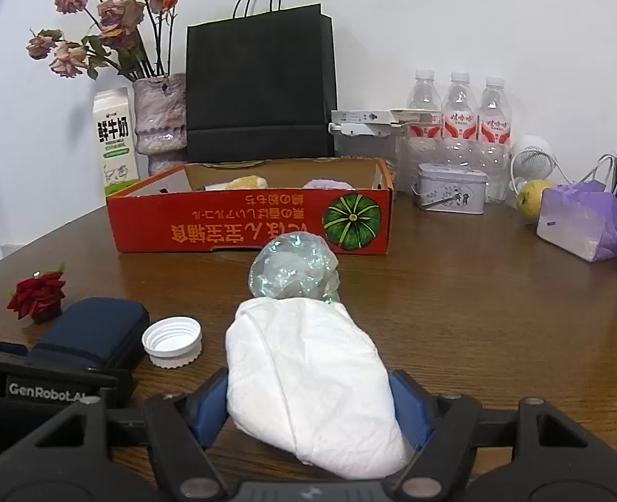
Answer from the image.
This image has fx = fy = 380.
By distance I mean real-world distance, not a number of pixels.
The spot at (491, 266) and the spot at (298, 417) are 31.3 cm apart.
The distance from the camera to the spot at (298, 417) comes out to 11.7 cm.
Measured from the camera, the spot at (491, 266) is 36.0 cm away.
